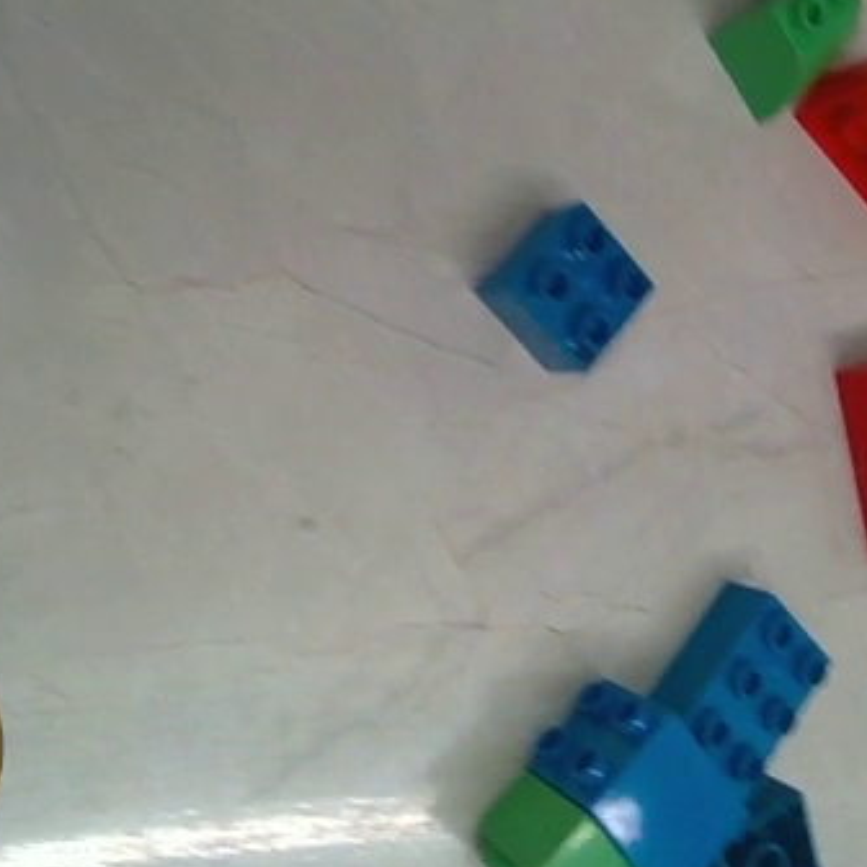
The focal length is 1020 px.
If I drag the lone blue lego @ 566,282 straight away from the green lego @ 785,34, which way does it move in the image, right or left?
left
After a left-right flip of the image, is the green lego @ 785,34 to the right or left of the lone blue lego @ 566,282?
left
